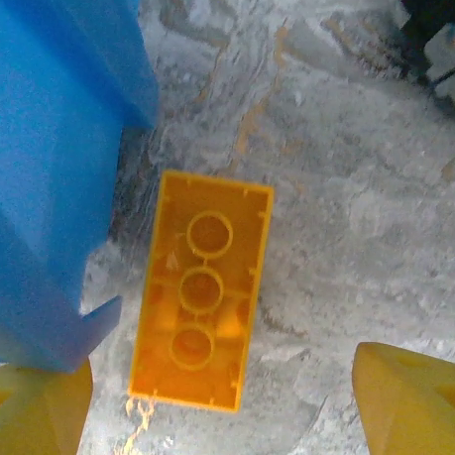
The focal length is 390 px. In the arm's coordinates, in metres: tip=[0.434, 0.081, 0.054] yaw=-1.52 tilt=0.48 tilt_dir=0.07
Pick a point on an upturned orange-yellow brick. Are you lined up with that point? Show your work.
Upturned orange-yellow brick: at (200, 288)
Spot straight below the gripper: (223, 345)
Gap right in the image ≈ -0.006 m
Gap up in the image ≈ 0.015 m
Image right, in the arm's axes = (cos(yaw), sin(yaw)) = (cos(-1.52), sin(-1.52)) = (0.051, -0.999)
Image up, in the arm's axes = (-sin(yaw), cos(yaw)) = (0.999, 0.051)
Move = gap right × image right + gap up × image up = -0.006 × (0.051, -0.999) + 0.015 × (0.999, 0.051) = (0.015, 0.007) m
Target = tip + move = (0.434, 0.081) + (0.015, 0.007) = (0.449, 0.088) m
Length of the move = √(0.015² + 0.007²) = 0.017 m
Lined up (within 0.02 m)? 0.017 < 0.02, so yes
